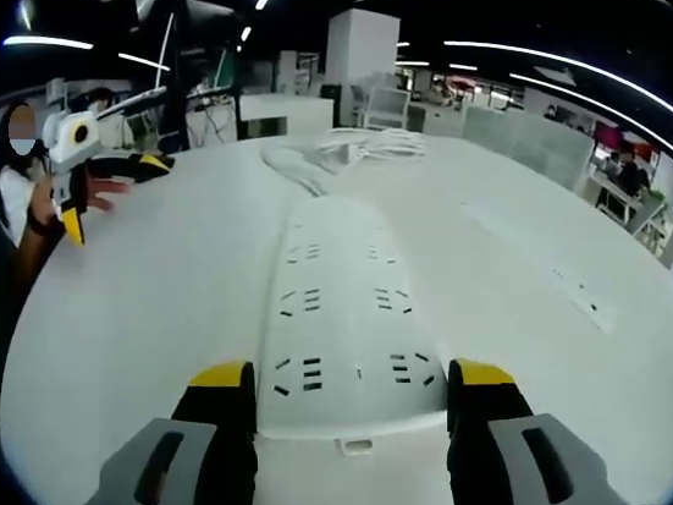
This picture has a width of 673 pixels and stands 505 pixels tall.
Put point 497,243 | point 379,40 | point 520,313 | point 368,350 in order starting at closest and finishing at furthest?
point 368,350 → point 520,313 → point 497,243 → point 379,40

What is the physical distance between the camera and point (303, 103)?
185.2 cm

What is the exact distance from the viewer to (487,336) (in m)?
0.15

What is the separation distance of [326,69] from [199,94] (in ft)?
11.77

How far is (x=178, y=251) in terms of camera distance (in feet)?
0.70

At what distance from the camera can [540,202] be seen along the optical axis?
1.268 ft

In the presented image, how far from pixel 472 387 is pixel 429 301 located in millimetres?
102

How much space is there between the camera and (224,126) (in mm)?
1683

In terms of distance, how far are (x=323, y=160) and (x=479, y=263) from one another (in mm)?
314

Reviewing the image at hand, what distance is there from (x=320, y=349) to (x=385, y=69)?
4.72m

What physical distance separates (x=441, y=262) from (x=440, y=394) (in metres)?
0.14

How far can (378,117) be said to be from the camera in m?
2.71

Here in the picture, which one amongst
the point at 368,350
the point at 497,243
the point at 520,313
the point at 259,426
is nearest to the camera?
the point at 259,426

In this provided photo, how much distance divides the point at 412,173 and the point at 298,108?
183.7 centimetres

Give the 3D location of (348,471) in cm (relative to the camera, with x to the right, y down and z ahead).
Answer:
(0.4, 10.1, 8.7)

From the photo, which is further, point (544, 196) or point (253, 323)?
point (544, 196)

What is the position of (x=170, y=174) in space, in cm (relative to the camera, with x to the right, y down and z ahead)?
(-31.6, -14.7, 39.9)

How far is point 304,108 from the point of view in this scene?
187.1 centimetres

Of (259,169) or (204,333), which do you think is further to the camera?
(259,169)

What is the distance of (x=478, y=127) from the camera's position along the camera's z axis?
114.6 centimetres

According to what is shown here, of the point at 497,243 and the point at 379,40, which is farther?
the point at 379,40

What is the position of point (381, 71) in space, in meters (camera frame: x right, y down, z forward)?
(0.708, -3.051, 3.523)

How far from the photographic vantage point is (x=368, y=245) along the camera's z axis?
19.0 cm
